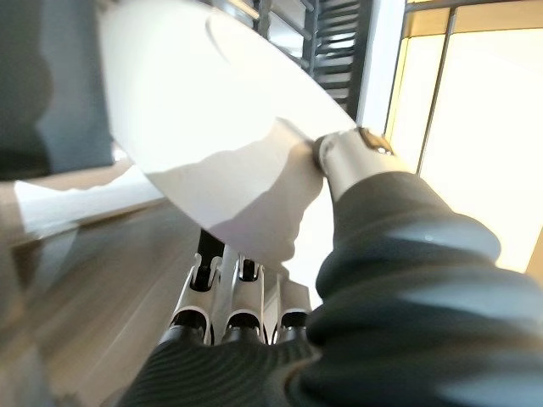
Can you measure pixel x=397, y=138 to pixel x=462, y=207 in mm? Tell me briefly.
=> Pixel x=397, y=138 and pixel x=462, y=207 sit about 154 mm from each other.
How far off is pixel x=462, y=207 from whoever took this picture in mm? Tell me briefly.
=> Looking through the camera, pixel x=462, y=207 is about 430 mm away.
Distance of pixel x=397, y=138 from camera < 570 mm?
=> yes
